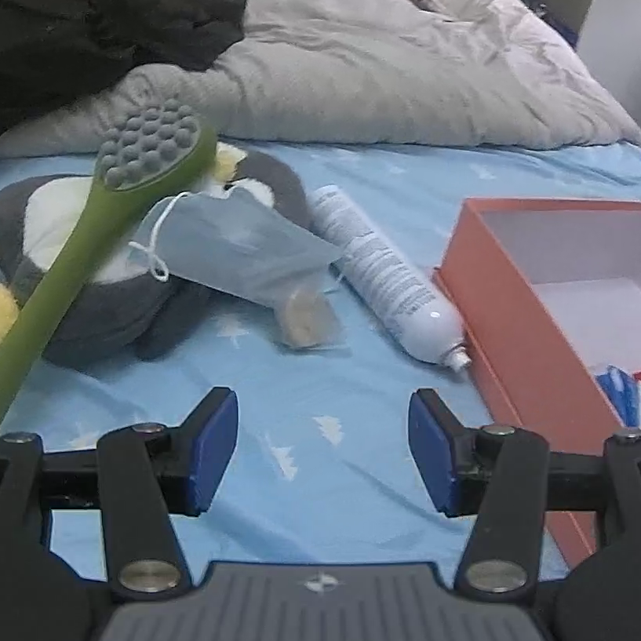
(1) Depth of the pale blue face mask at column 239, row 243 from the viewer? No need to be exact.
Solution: 18 inches.
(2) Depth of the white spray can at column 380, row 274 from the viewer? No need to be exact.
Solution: 21 inches.
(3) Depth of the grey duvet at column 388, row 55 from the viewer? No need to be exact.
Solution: 31 inches.
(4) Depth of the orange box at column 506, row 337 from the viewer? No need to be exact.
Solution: 19 inches.
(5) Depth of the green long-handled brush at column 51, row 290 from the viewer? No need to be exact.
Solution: 15 inches.
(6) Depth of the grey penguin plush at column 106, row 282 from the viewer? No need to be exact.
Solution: 16 inches.
